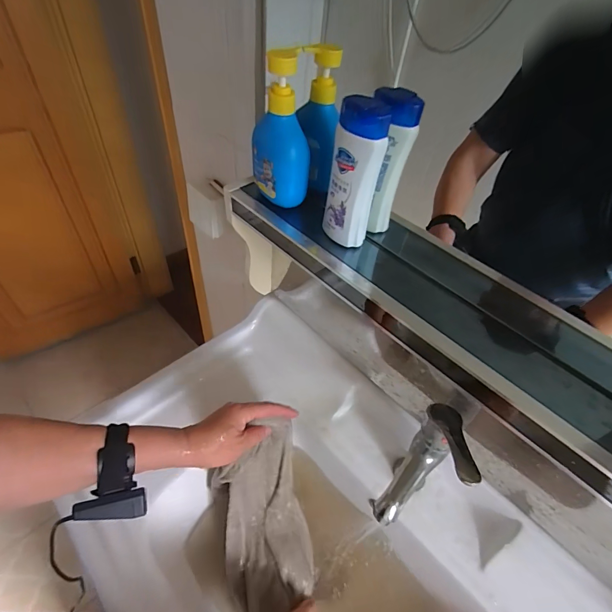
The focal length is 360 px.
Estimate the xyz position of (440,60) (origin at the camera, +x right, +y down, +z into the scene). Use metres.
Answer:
(0.541, -0.987, 1.468)

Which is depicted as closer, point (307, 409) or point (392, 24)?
point (307, 409)

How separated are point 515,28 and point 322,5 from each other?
3.600ft

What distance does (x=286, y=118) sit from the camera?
414 millimetres

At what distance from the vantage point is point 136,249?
1.58 m

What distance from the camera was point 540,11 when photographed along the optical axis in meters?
1.25

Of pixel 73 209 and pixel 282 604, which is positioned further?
pixel 73 209

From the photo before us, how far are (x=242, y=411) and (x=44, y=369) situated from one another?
5.045 feet

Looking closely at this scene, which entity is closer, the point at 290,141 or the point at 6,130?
the point at 290,141

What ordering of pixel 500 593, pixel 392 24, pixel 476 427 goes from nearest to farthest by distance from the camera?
pixel 500 593 → pixel 476 427 → pixel 392 24

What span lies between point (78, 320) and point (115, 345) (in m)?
0.20

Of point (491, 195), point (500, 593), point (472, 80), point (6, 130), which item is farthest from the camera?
point (472, 80)

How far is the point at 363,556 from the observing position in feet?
1.94

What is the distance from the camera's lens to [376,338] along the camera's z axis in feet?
2.63

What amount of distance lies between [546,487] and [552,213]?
1.900 ft

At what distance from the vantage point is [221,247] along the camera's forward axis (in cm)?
80.4

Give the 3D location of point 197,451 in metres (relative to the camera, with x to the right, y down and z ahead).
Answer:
(-0.127, 0.171, 0.430)

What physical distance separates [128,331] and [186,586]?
4.645 ft

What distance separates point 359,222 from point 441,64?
1.45 m

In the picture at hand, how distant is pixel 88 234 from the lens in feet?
4.69

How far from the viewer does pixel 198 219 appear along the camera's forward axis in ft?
2.51

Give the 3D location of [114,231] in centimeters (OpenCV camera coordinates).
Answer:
(-78.5, -30.4, 149.5)

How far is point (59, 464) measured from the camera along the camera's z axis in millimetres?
362
